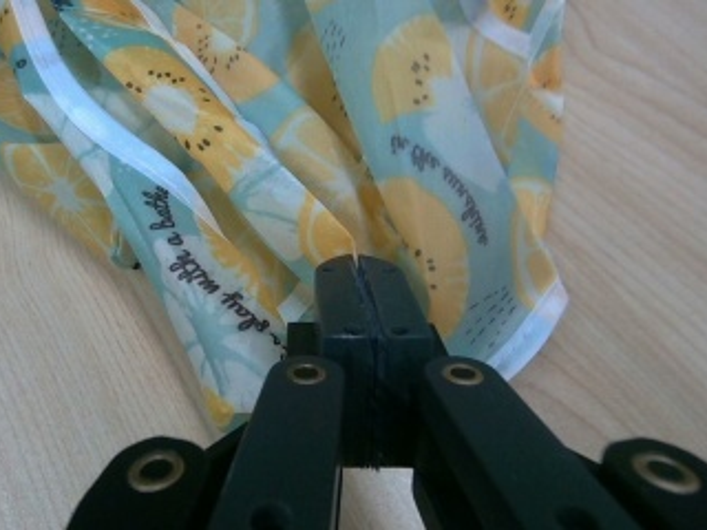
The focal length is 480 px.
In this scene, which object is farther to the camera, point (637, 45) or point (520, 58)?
point (637, 45)

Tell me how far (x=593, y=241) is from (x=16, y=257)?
18.0 cm

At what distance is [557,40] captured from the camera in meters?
0.18

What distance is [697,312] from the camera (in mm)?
149

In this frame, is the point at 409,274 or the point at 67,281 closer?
the point at 409,274

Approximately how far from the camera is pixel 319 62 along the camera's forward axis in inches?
5.84

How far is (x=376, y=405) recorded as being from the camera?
0.08m

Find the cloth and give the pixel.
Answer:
[288, 166]

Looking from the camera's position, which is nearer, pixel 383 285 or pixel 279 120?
pixel 383 285

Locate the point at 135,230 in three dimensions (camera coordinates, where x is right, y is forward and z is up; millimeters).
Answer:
(-52, 110, 8)

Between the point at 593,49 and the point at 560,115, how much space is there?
4.5cm

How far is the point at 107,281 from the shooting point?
5.46 inches

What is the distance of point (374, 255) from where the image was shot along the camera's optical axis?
0.13 m

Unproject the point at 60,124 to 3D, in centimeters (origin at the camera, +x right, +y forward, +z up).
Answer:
(-7.7, 12.0, 3.7)

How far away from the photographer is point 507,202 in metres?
0.13

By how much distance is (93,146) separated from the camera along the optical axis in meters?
0.12

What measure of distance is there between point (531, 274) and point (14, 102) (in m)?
0.17

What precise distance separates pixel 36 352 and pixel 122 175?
6.0 cm
